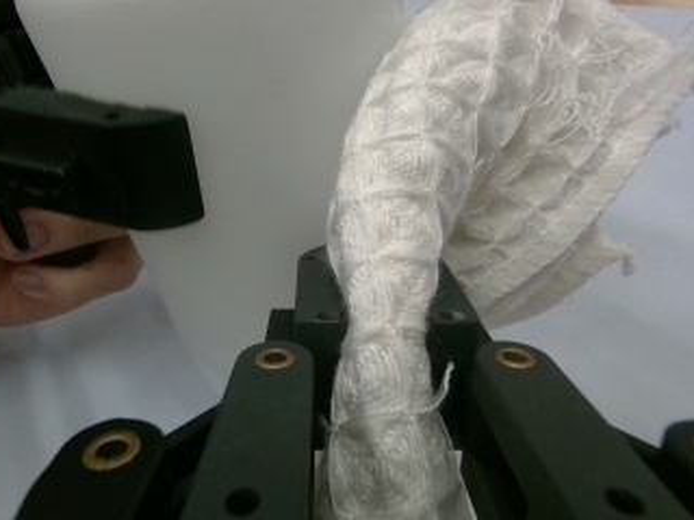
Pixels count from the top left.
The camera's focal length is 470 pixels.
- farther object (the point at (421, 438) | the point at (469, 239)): The point at (469, 239)
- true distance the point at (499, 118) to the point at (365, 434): 6 centimetres
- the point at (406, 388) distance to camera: 7 centimetres
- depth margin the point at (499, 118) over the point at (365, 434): 2 centimetres
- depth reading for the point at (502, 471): 6 centimetres
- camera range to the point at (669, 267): 19 centimetres
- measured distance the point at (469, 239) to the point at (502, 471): 6 centimetres
